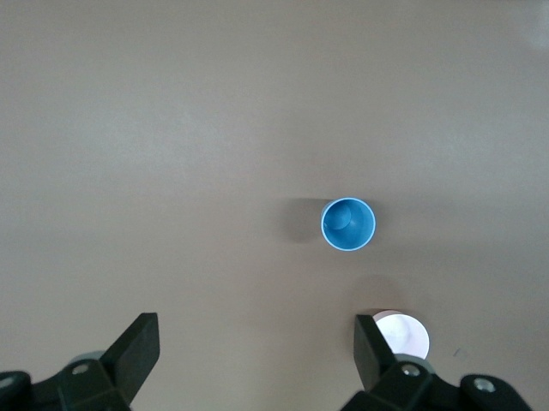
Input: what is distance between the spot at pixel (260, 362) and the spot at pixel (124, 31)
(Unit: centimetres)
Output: 66.4 cm
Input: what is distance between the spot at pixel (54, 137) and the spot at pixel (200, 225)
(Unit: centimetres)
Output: 31.1 cm
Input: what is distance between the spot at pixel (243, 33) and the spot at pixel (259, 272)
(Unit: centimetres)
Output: 43.3 cm
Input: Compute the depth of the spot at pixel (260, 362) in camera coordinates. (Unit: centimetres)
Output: 64.9 cm
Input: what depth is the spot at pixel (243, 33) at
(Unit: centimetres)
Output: 58.2 cm
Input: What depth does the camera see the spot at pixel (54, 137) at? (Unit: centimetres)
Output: 60.4 cm
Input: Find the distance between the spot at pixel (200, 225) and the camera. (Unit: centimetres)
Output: 62.0 cm
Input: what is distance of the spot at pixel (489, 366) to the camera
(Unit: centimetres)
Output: 64.8 cm
